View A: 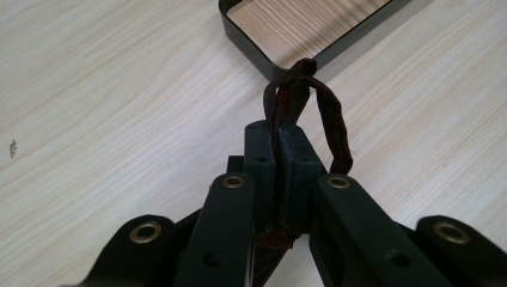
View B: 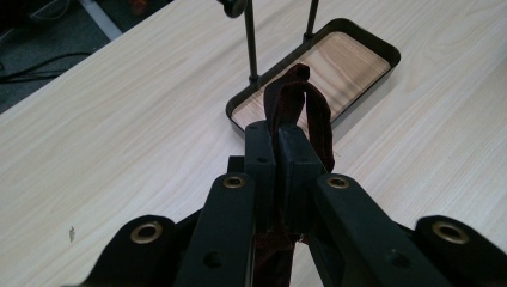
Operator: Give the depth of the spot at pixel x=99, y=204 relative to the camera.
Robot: The depth is 28.8 cm.
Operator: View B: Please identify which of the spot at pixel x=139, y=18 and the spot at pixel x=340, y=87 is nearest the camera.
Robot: The spot at pixel x=340, y=87.
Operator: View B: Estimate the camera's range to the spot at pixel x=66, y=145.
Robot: 32.4 cm.
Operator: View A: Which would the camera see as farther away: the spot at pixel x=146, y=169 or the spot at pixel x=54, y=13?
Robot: It's the spot at pixel x=54, y=13.
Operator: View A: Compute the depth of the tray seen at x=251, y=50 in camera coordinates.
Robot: It's about 21.6 cm away.
